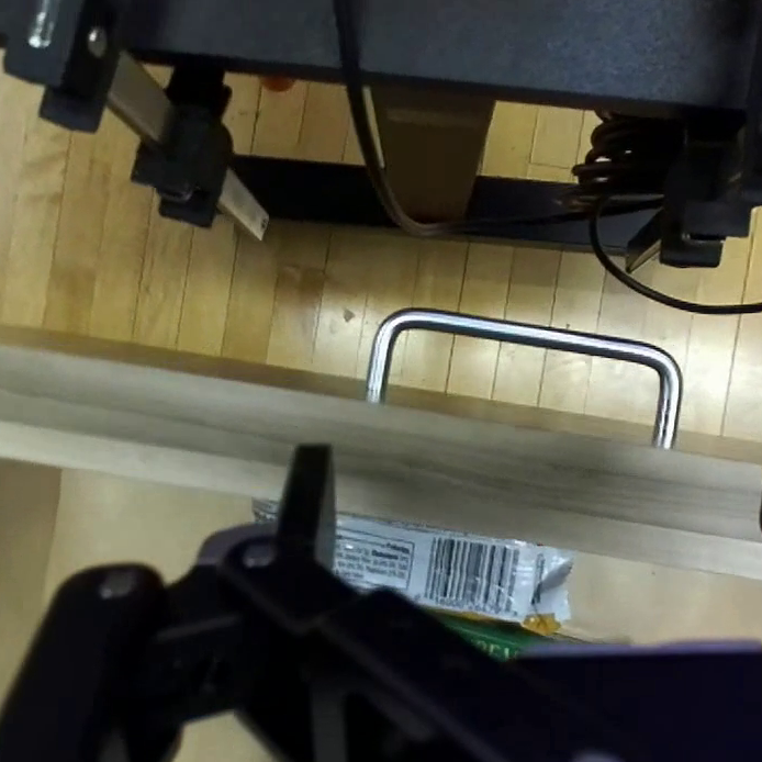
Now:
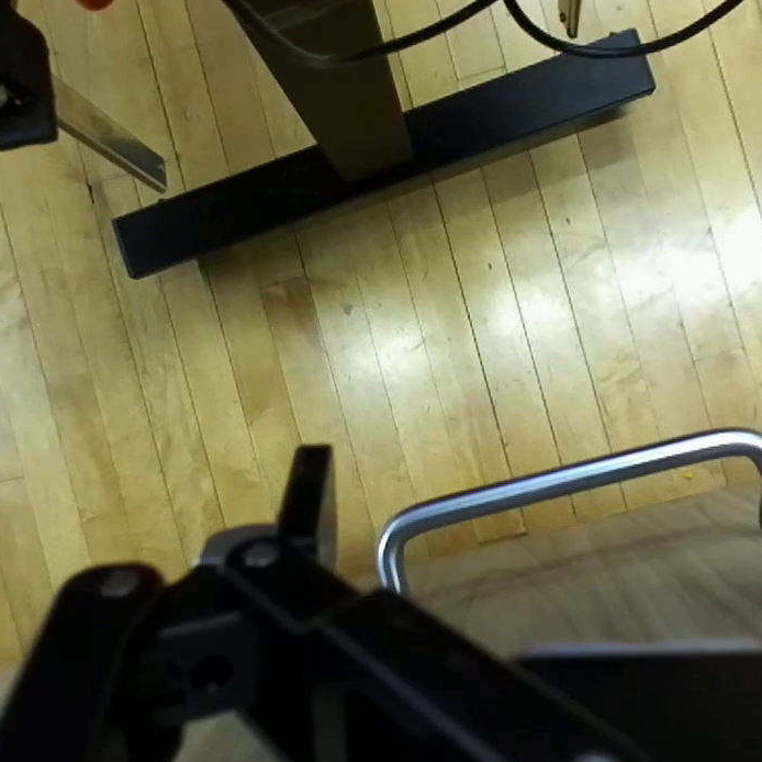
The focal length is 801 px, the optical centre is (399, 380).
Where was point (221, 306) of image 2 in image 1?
[238, 264]
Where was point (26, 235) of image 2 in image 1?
hidden
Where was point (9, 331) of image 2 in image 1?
[39, 198]
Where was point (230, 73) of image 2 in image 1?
hidden
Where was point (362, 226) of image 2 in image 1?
[392, 250]
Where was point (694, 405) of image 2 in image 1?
hidden
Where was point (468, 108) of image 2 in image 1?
[527, 196]
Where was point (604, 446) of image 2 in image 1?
hidden
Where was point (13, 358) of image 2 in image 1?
[33, 225]
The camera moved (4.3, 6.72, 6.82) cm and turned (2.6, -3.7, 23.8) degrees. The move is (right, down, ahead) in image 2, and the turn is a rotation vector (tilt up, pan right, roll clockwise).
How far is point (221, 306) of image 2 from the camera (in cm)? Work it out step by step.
Same point in image 1: (238, 264)
Lens distortion: small
Without the rotation = (238, 264) rotated by (-2.6, 3.7, -23.8) degrees = (265, 364)
Shift in y = 364 - 306 = 58 px
Pixels from centre = 364 - 380 = -16 px
Depth = (focal length * move down - pixels from centre * move ahead) / shift = (801 * 6.72 - (-16) * 6.82) / 58 = (5382.72 - (-109.12)) / 58 = 5491.84 / 58 = 94.7 cm
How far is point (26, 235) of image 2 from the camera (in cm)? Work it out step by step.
Same point in image 1: hidden, so can't triangulate
Depth ≈ 98.5 cm
